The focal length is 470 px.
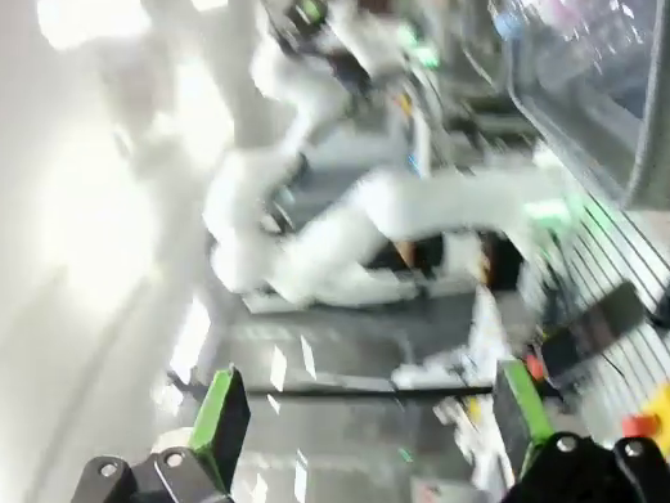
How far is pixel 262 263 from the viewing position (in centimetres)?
99.1

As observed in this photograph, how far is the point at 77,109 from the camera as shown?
211.5cm

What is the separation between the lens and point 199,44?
3.511 metres

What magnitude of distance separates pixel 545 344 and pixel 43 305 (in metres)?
2.106

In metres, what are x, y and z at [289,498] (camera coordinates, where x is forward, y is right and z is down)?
(3.000, -0.341, 1.774)

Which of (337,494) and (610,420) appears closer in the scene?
(610,420)

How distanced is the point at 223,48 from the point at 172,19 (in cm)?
96.5

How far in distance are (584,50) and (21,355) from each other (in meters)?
2.197

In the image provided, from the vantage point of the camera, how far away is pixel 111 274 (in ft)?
7.963

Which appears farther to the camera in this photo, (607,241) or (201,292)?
(201,292)

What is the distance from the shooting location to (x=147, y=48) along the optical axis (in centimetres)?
274.6

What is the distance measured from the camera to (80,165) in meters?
2.159

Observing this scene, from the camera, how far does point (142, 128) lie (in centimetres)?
275.7

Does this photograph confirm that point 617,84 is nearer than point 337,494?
Yes

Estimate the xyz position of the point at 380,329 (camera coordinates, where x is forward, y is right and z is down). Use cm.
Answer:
(392.4, 38.4, 67.4)

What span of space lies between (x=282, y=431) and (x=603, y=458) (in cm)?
365.0

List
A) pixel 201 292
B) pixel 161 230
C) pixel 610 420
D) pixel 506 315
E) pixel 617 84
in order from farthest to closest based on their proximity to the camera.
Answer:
1. pixel 201 292
2. pixel 161 230
3. pixel 506 315
4. pixel 610 420
5. pixel 617 84

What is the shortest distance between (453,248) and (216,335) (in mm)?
2237

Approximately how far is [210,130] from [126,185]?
4.510ft

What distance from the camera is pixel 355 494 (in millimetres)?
3020

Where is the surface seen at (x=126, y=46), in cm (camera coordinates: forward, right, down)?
(250.8, -131.9, -127.4)

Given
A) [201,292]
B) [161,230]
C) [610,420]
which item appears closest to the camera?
[610,420]

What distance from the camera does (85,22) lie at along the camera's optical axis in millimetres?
2089
